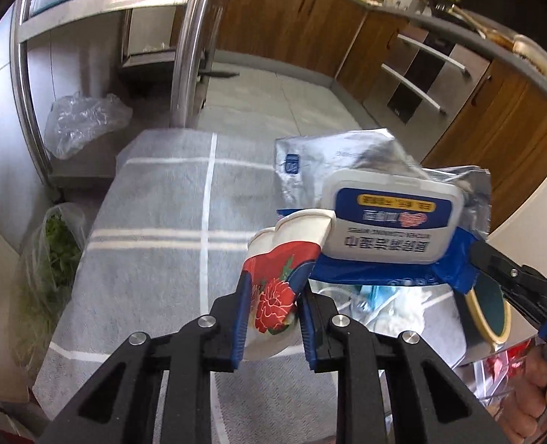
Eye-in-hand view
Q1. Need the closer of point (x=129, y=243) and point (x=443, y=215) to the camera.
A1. point (x=443, y=215)

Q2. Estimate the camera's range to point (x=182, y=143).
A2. 30.2 cm

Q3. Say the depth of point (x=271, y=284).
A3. 9.7 cm

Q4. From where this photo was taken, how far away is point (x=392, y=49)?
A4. 83.7 cm

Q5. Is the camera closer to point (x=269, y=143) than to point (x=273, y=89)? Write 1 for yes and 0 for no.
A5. 1

